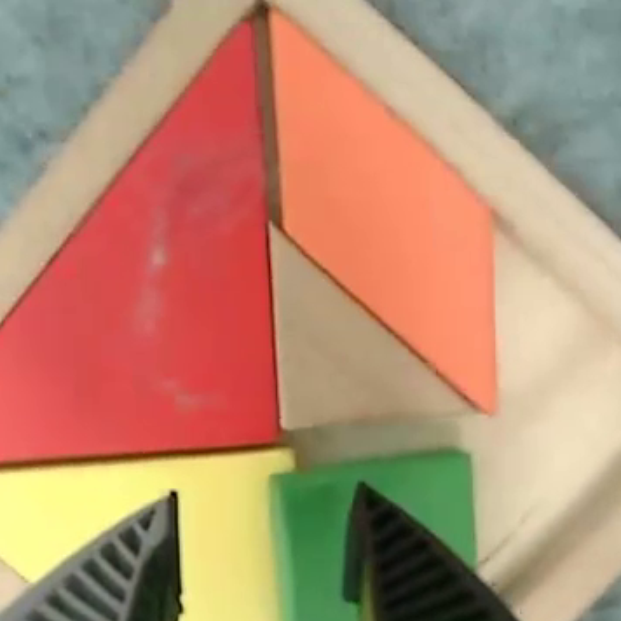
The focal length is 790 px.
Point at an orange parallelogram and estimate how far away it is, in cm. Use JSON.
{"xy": [384, 203], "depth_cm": 12.5}
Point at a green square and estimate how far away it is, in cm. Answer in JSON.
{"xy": [321, 560], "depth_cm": 13.1}
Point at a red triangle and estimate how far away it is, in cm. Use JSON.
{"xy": [145, 295], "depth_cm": 13.0}
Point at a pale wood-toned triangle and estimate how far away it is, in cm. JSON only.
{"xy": [332, 358], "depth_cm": 13.0}
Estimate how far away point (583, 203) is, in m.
0.136
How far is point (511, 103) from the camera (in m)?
0.134
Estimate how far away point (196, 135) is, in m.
0.124
